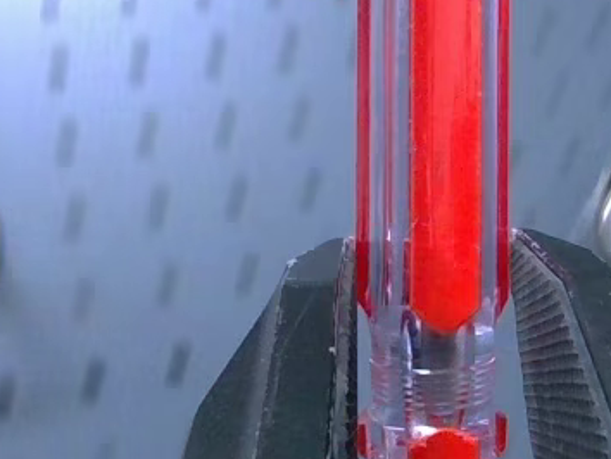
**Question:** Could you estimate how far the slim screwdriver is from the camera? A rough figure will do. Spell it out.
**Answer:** Ten centimetres

